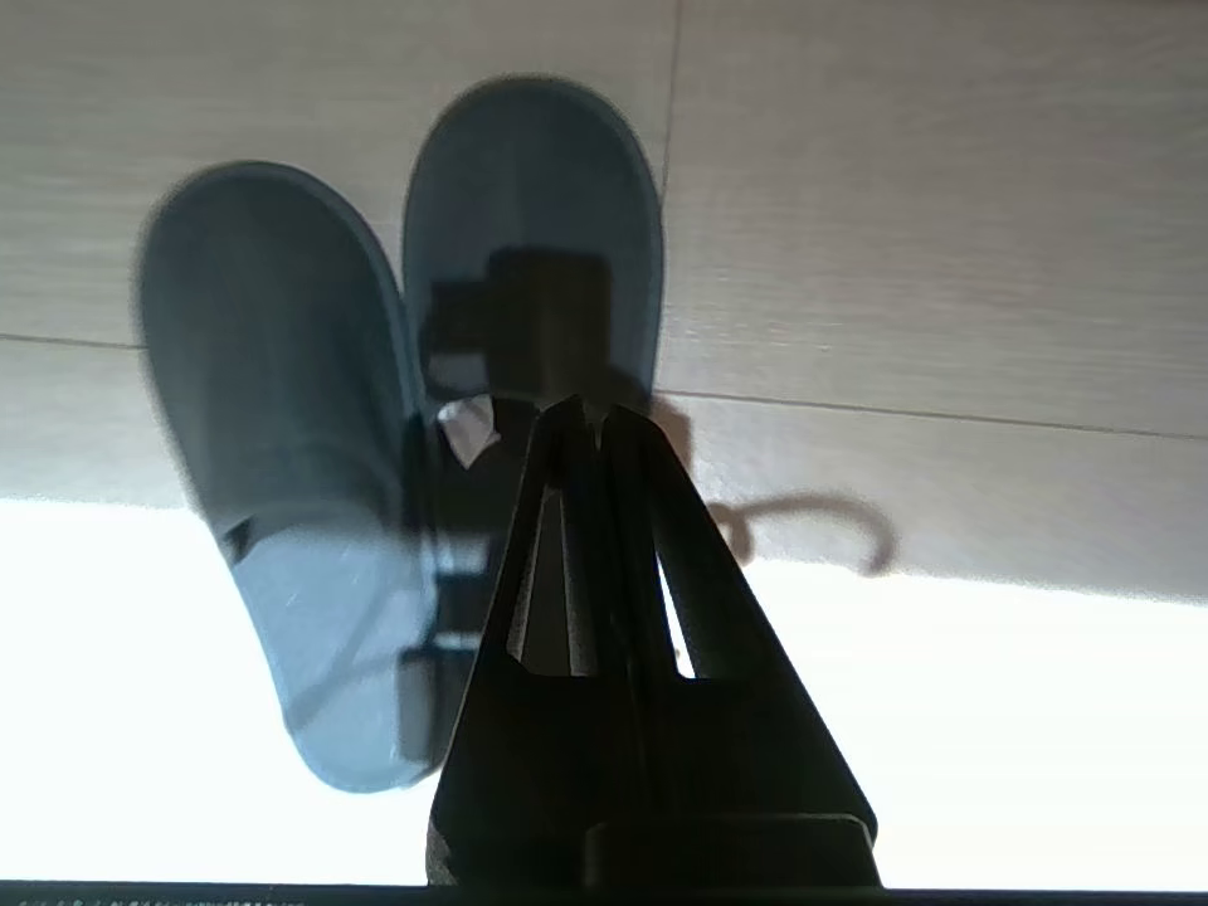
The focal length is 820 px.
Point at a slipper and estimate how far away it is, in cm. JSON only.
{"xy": [269, 303], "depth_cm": 34.1}
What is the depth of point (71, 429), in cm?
35.7
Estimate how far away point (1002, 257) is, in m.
0.358
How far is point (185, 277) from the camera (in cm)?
34.4
